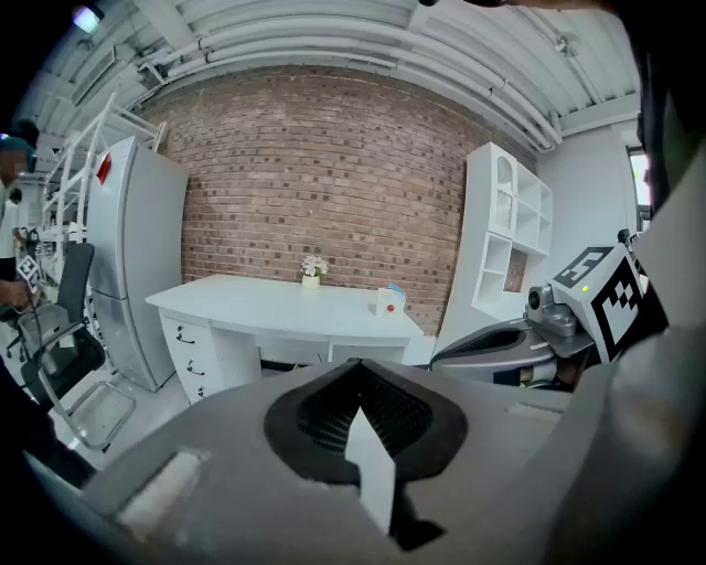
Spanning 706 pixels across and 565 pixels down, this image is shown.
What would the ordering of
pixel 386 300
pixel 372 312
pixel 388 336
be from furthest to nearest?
1. pixel 372 312
2. pixel 386 300
3. pixel 388 336

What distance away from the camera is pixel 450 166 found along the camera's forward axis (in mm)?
1048

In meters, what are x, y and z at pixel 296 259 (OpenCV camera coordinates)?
(-0.386, -0.132, 1.057)

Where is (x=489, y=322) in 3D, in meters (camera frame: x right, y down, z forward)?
(0.786, 0.252, 0.805)

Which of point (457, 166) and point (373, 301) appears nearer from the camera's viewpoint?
point (373, 301)

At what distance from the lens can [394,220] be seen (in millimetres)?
1086

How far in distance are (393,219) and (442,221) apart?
406mm

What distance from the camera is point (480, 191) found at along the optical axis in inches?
35.60

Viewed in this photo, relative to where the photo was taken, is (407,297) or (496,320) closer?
(496,320)

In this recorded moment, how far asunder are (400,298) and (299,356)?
963 millimetres

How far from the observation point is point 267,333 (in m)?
0.51

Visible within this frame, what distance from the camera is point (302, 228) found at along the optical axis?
1.02m

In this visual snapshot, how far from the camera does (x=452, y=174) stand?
1.06 metres

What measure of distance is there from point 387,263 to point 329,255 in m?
0.41

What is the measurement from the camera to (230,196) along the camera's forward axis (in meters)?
0.90

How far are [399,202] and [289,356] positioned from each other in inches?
55.17

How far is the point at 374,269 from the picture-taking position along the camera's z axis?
3.742 feet

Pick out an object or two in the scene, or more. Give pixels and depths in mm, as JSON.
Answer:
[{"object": "box", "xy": [389, 300], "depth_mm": 676}]
